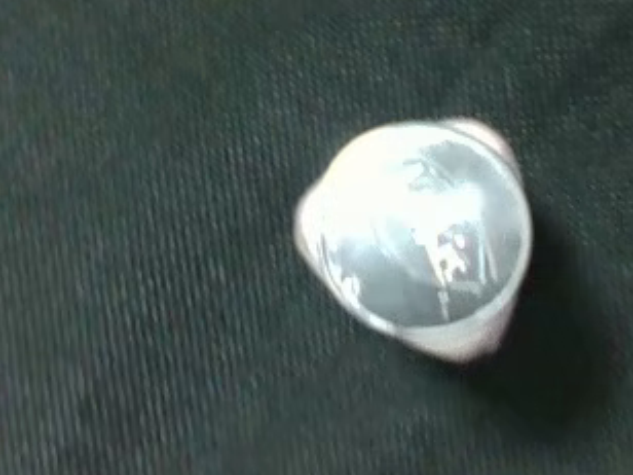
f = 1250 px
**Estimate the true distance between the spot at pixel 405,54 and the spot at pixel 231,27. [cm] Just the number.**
3.9

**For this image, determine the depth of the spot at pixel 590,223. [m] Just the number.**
0.268

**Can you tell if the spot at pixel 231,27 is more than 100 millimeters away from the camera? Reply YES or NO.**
YES

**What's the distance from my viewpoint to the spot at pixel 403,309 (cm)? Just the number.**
18.8

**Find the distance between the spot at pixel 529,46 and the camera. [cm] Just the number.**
26.9

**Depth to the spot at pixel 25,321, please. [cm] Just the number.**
27.4

